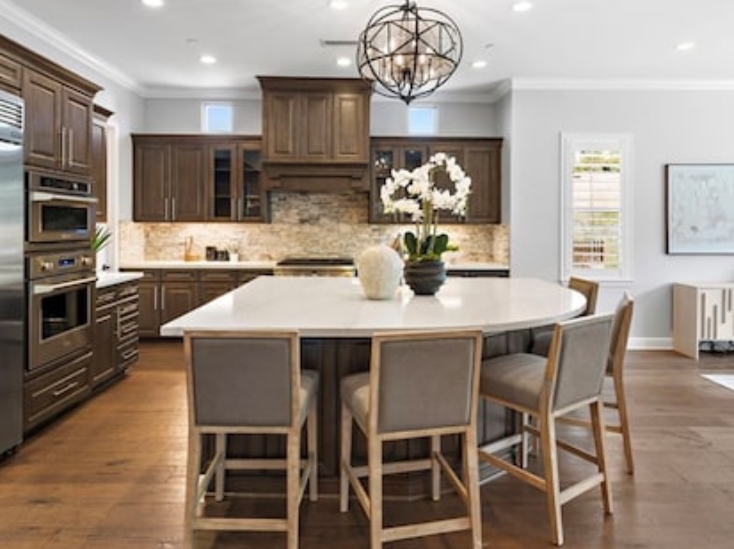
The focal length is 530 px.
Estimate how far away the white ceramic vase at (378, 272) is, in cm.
283.0
